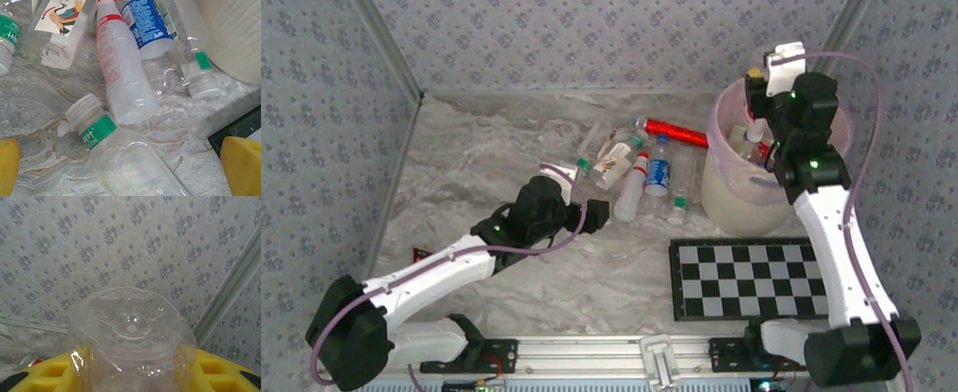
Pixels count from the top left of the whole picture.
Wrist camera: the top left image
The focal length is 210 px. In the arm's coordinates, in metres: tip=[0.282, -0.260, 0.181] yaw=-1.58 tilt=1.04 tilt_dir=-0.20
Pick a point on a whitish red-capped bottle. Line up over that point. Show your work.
Whitish red-capped bottle: pixel (119, 70)
Going straight down, the gripper lands at: (71, 181)
Error right in the image ≈ 0.034 m
Error up in the image ≈ 0.111 m
Image right, in the arm's axes = (cos(yaw), sin(yaw)) = (cos(-1.58), sin(-1.58)) = (-0.009, -1.000)
Image up, in the arm's axes = (-sin(yaw), cos(yaw)) = (1.000, -0.009)
Move = error right × image right + error up × image up = 0.034 × (-0.009, -1.000) + 0.111 × (1.000, -0.009) = (0.111, -0.035) m
Goal = tip + move = (0.282, -0.260) + (0.111, -0.035) = (0.393, -0.295) m
Distance to move = √(0.111² + (-0.035)²) = 0.116 m
Lined up already (within 0.02 m)? 0.116 ≥ 0.02, so no
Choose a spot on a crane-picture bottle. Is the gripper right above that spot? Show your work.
Crane-picture bottle: pixel (68, 10)
Going straight down, the gripper lands at: (71, 181)
Error right in the image ≈ -0.034 m
Error up in the image ≈ 0.178 m
Image right, in the arm's axes = (cos(yaw), sin(yaw)) = (cos(-1.58), sin(-1.58)) = (-0.009, -1.000)
Image up, in the arm's axes = (-sin(yaw), cos(yaw)) = (1.000, -0.009)
Move = error right × image right + error up × image up = -0.034 × (-0.009, -1.000) + 0.178 × (1.000, -0.009) = (0.178, 0.032) m
Goal = tip + move = (0.282, -0.260) + (0.178, 0.032) = (0.460, -0.228) m
Distance to move = √(0.178² + 0.032²) = 0.181 m
Lined up (within 0.02 m)? 0.181 ≥ 0.02, so no
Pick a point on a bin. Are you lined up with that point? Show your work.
Bin: pixel (249, 10)
Going straight down, the gripper lands at: (71, 181)
Error right in the image ≈ 0.185 m
Error up in the image ≈ 0.189 m
Image right, in the arm's axes = (cos(yaw), sin(yaw)) = (cos(-1.58), sin(-1.58)) = (-0.009, -1.000)
Image up, in the arm's axes = (-sin(yaw), cos(yaw)) = (1.000, -0.009)
Move = error right × image right + error up × image up = 0.185 × (-0.009, -1.000) + 0.189 × (1.000, -0.009) = (0.187, -0.187) m
Goal = tip + move = (0.282, -0.260) + (0.187, -0.187) = (0.469, -0.447) m
Distance to move = √(0.187² + (-0.187)²) = 0.264 m
Lined up (within 0.02 m)? 0.264 ≥ 0.02, so no
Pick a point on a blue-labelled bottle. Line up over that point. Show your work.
Blue-labelled bottle: pixel (143, 29)
Going straight down, the gripper lands at: (71, 181)
Error right in the image ≈ 0.068 m
Error up in the image ≈ 0.183 m
Image right, in the arm's axes = (cos(yaw), sin(yaw)) = (cos(-1.58), sin(-1.58)) = (-0.009, -1.000)
Image up, in the arm's axes = (-sin(yaw), cos(yaw)) = (1.000, -0.009)
Move = error right × image right + error up × image up = 0.068 × (-0.009, -1.000) + 0.183 × (1.000, -0.009) = (0.182, -0.070) m
Goal = tip + move = (0.282, -0.260) + (0.182, -0.070) = (0.464, -0.330) m
Distance to move = √(0.182² + (-0.070)²) = 0.195 m
Lined up already (within 0.02 m)? 0.195 ≥ 0.02, so no
